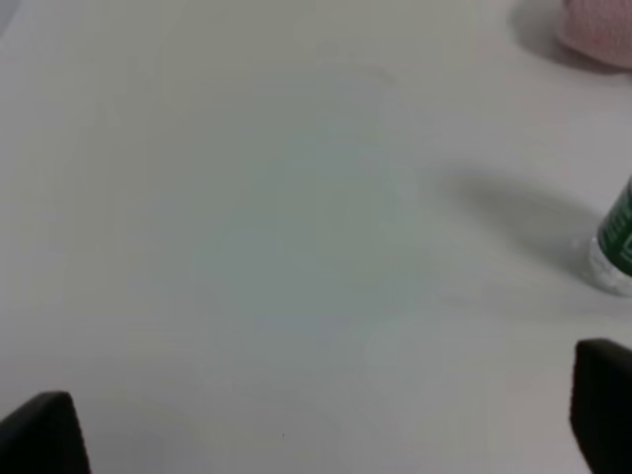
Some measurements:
What's the distance from my viewpoint to the point at (169,39)? I need it in m. Roughly is fine. Leave out the unit.
0.57
depth check: the point at (11,323) vs the point at (242,91), which is farther
point at (242,91)
What's the 3D distance the point at (11,323) to the point at (137,404)? I need it in m. Roughly is fine. Leave out the unit.
0.10
Which one is deeper in the image, the point at (64,126) or the point at (137,404)?
point at (64,126)
how far away is the point at (242,91) from the point at (64,126)
I need it in m. Roughly is fine. Leave out the unit.
0.15
Check whether the distance from the camera to the point at (433,239) exceeds 0.3m.
yep
